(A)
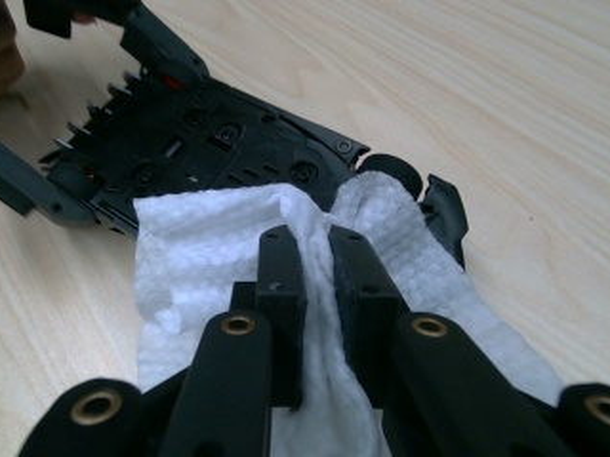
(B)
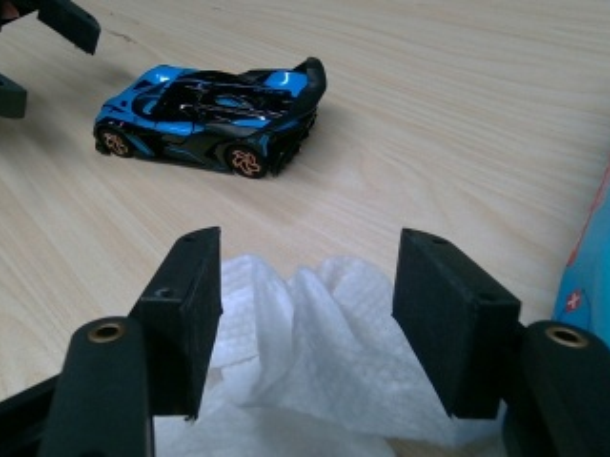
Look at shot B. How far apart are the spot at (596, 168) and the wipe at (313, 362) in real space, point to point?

157 mm.

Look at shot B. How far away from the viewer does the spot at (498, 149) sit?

213 mm.

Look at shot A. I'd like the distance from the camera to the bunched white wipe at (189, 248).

90 mm.

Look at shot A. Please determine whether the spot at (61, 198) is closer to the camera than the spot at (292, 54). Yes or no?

Yes.

